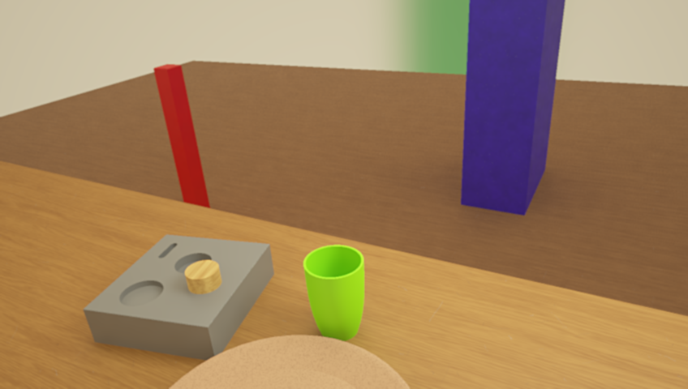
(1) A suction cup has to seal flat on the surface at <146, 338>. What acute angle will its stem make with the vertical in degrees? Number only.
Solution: 90
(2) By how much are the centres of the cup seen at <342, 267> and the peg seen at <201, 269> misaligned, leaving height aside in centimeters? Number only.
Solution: 15.5
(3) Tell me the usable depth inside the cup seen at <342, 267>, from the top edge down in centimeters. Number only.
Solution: 8.2
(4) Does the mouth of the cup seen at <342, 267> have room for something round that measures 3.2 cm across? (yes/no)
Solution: yes
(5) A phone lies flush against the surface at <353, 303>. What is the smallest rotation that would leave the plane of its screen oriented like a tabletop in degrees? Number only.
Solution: 86
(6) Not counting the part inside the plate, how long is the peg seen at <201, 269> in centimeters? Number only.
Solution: 2.0
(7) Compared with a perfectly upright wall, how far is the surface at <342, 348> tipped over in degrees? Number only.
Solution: 64
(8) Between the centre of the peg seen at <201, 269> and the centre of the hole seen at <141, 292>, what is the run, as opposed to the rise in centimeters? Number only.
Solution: 7.1
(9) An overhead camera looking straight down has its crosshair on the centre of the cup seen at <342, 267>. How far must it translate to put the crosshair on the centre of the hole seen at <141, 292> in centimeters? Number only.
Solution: 22.3
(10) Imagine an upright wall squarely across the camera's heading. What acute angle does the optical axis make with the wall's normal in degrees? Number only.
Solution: 26
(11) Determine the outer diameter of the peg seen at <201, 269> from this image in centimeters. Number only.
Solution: 3.8
